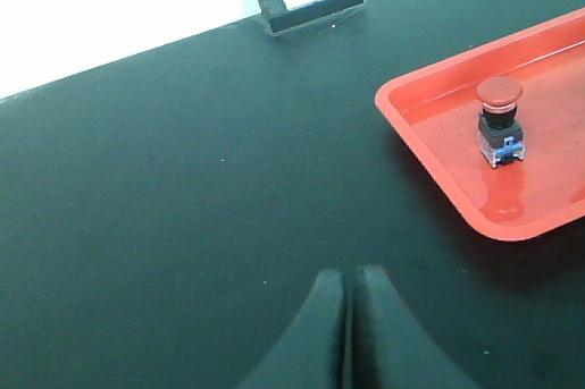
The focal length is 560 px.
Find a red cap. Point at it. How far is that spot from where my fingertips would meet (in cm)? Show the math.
Where the fingertips would meet: at (353, 304), depth ≈ 12.0 cm
Red cap: at (498, 93), depth ≈ 47.1 cm
Ahead = object depth - fingertip depth = 47.1 - 12.0 = 35.1 cm
Right of the fingertips ≈ 12.2 cm
Down from the fingertips ≈ -9.0 cm
Distance = √(ahead² + right² + down²) = √(35.1² + 12.2² + (-9.0)²) = 38.2 cm
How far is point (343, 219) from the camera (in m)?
0.503
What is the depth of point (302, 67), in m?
0.733
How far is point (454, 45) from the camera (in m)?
0.697
